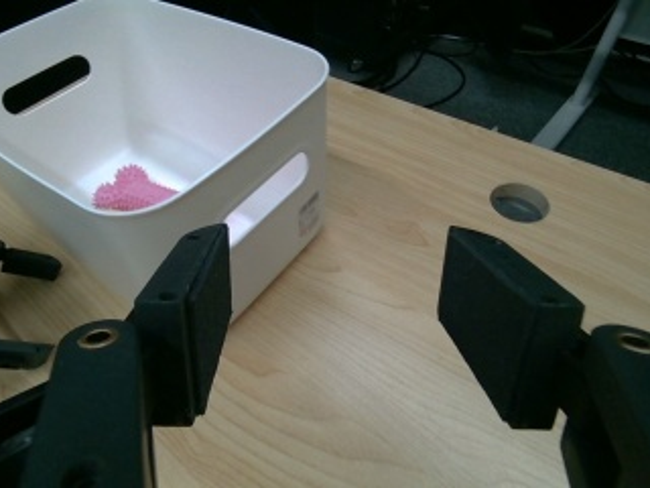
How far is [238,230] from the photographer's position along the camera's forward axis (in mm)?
382

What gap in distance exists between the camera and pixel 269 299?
34.3 cm

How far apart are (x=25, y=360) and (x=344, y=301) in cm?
22.8

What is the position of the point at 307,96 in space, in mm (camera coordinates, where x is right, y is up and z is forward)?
(-10, 86, 257)

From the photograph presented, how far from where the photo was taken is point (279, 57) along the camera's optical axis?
1.043 ft

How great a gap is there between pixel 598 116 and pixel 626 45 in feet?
1.280

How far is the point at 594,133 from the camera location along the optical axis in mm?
1490

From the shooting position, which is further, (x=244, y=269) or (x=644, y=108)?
(x=644, y=108)

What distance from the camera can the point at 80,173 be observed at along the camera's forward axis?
0.427 m

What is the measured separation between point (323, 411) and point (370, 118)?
324 mm

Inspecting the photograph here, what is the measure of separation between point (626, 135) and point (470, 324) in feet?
5.649

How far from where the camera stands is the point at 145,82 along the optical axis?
0.426 metres

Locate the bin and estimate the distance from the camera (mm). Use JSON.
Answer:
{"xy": [277, 131], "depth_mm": 246}

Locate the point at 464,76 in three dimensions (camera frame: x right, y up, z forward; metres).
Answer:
(0.535, 0.648, 1.733)

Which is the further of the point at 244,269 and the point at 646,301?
the point at 646,301

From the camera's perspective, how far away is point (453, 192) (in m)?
0.414

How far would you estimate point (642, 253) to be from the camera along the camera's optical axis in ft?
1.189

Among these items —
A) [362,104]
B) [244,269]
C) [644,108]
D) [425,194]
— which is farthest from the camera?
[644,108]
